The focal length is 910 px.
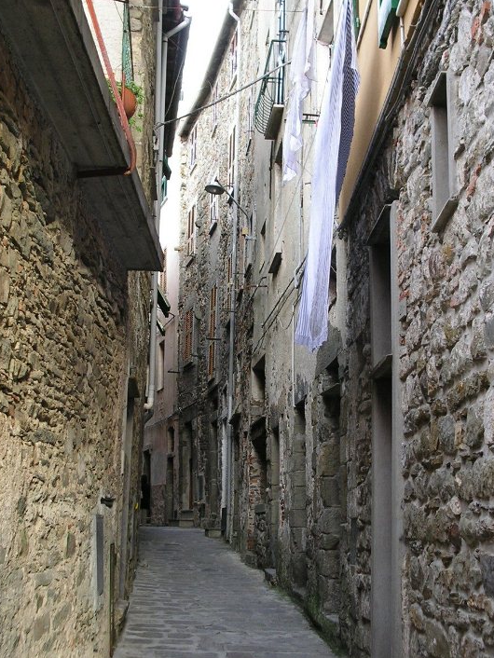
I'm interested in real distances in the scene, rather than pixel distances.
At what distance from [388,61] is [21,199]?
2848 mm

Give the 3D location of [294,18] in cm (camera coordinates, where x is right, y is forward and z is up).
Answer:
(57, 1099, 378)

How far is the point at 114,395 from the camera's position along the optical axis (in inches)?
254

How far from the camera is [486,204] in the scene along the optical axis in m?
3.52

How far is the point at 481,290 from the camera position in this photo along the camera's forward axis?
358cm

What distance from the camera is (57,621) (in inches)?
174

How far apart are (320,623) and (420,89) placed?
464cm

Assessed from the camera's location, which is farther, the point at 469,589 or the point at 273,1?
the point at 273,1

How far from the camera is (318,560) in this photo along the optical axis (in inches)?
316

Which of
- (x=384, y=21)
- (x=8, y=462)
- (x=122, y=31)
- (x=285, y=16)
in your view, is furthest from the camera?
(x=285, y=16)

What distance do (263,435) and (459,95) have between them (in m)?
9.86

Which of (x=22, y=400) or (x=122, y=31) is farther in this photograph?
(x=122, y=31)

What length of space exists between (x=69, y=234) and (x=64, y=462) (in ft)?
3.79

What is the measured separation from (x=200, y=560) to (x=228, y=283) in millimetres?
6452

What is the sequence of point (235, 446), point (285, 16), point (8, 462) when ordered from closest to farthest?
1. point (8, 462)
2. point (285, 16)
3. point (235, 446)

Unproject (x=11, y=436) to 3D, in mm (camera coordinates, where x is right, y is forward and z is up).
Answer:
(-912, 3553, -417)

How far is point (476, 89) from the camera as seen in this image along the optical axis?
366 centimetres

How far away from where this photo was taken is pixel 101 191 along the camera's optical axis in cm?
517

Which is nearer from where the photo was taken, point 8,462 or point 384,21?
point 8,462

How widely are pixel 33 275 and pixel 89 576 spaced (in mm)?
2201

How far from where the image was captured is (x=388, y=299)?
605 centimetres

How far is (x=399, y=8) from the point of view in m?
5.11

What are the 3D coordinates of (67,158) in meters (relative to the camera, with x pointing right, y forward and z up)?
(-0.90, 4.61, 0.86)
